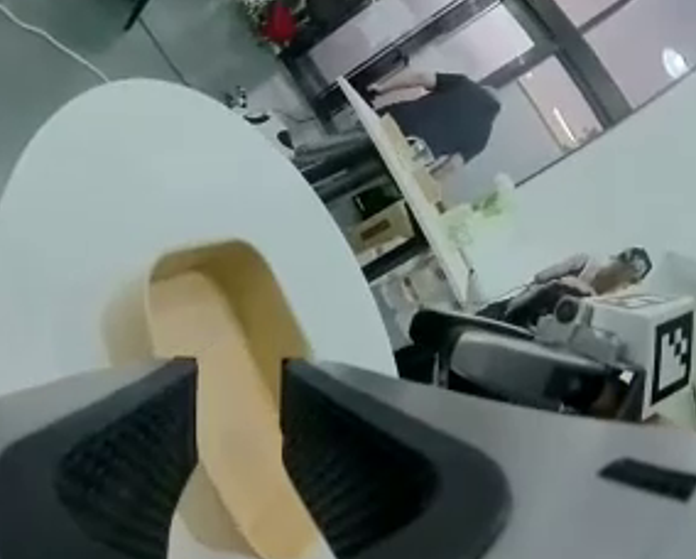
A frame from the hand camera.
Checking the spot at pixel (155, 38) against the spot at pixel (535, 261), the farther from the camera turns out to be the spot at pixel (535, 261).
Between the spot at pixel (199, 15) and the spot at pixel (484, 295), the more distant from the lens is the spot at pixel (484, 295).
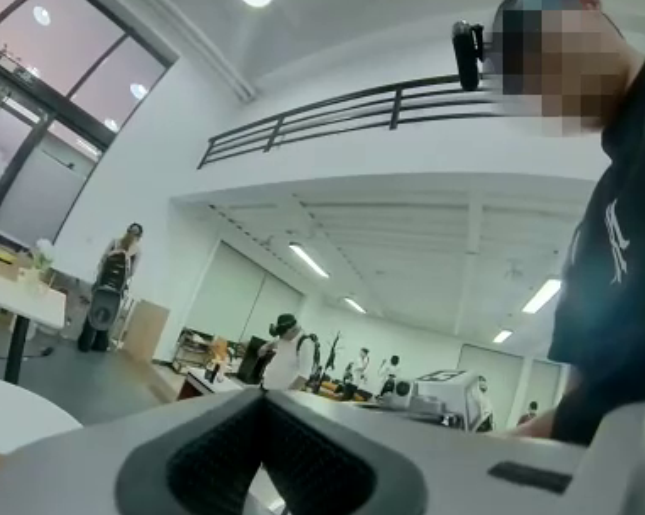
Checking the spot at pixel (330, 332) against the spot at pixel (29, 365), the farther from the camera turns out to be the spot at pixel (330, 332).
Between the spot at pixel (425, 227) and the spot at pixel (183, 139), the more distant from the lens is the spot at pixel (183, 139).
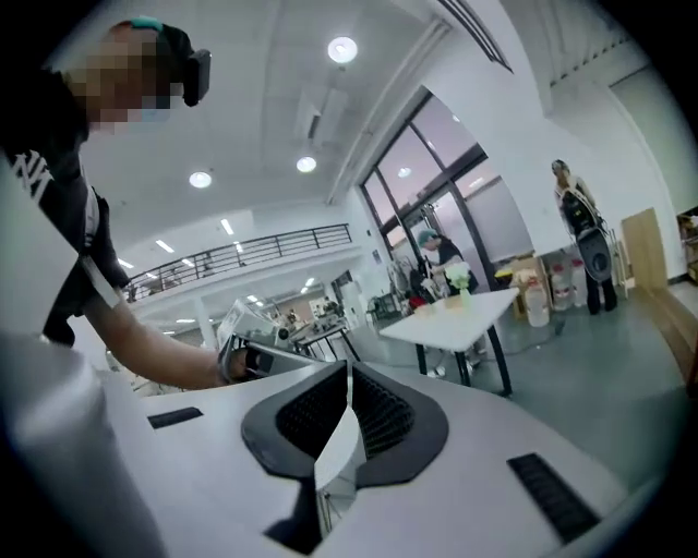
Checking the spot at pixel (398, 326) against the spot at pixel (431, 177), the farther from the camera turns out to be the spot at pixel (431, 177).
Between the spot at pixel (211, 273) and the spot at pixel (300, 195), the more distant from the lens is the spot at pixel (300, 195).
